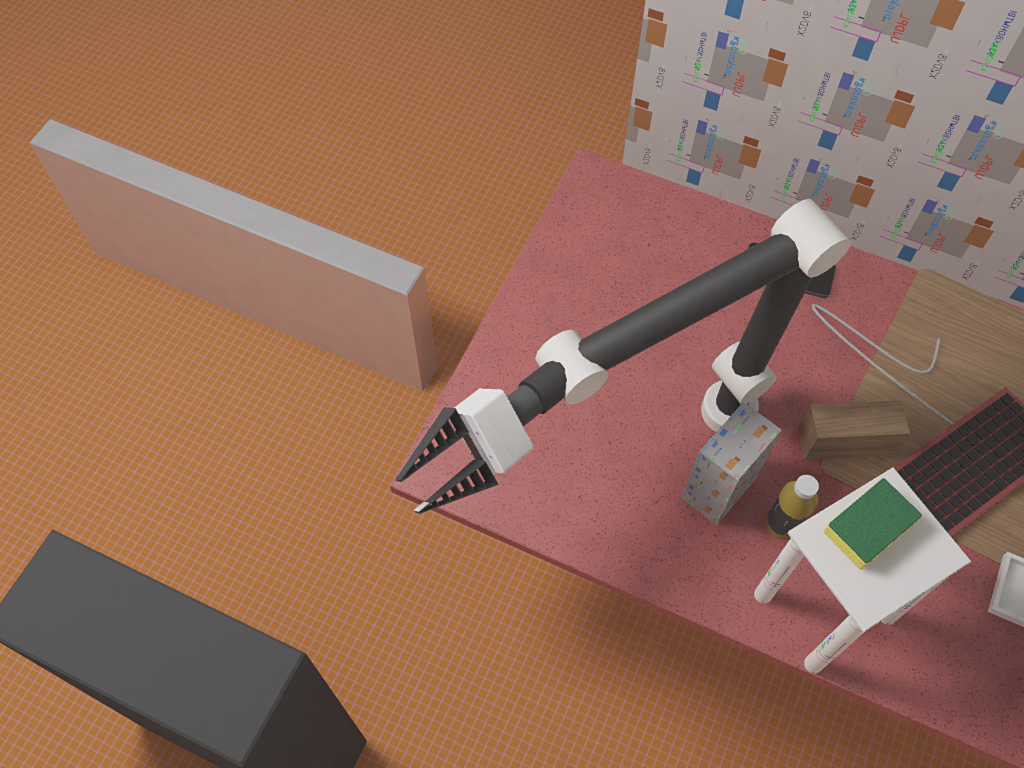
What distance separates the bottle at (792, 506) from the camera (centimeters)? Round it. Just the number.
148
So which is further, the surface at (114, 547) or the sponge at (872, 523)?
surface at (114, 547)
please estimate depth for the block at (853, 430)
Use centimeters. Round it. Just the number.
156
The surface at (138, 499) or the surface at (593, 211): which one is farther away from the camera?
surface at (138, 499)
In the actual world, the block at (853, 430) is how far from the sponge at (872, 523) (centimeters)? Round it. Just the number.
31
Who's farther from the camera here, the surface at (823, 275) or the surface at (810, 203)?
surface at (823, 275)
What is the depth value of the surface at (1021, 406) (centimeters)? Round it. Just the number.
165
